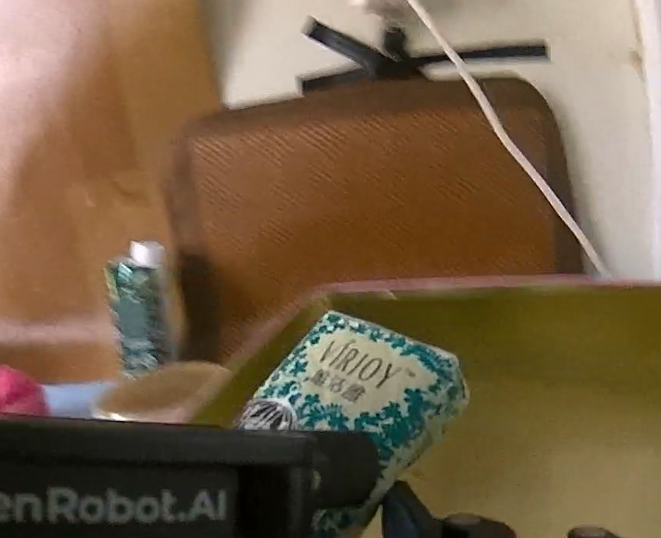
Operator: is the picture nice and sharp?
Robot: no, it's a bit blurry and soft, especially in the background.
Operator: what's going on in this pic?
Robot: a black robot gripper is at a teal and cream virjoy pack over an open box, with a brown textured panel and a white cable behind it.
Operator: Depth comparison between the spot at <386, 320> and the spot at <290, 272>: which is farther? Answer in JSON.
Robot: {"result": "spot at <290, 272>"}
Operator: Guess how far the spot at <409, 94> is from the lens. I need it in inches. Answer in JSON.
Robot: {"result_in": 19.4}
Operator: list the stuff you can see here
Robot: tissue packs, open box, brown textured panel, white cable, black gripper
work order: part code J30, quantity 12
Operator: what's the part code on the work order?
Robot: the part code is J30.
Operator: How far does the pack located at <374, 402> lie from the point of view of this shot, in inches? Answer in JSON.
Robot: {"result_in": 5.4}
